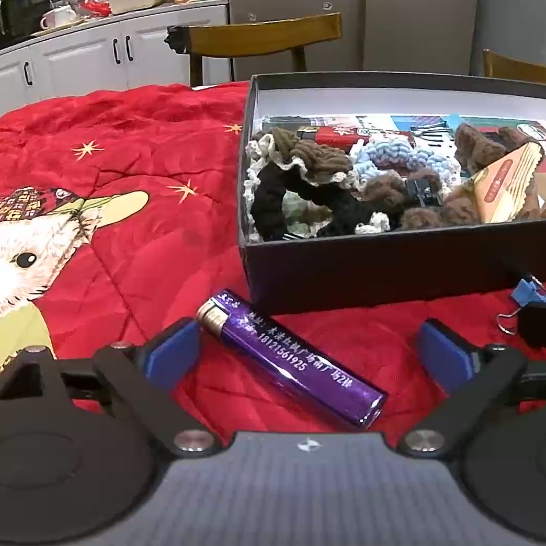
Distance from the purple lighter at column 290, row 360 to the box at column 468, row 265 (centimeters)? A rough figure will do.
9 centimetres

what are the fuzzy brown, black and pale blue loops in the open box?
They look like hair scrunchies.

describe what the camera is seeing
A gripper is open around a purple lighter on a red quilted cloth, next to a dark box of hair ties and small items, with cabinets and chairs behind.

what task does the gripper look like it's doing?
picking up the lighter

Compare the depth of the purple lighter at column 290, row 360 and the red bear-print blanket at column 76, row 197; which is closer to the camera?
The purple lighter

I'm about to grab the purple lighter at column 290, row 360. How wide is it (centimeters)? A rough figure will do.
2 centimetres

